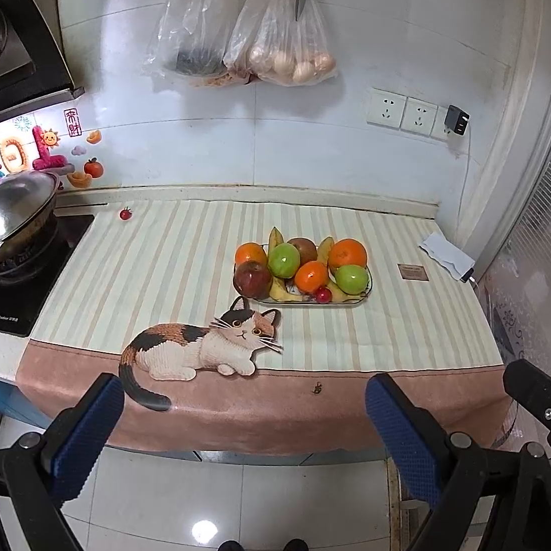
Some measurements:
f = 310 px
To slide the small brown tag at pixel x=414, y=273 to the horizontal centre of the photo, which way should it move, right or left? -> Left.
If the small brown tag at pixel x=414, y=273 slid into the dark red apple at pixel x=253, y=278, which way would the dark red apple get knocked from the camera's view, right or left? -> Left.
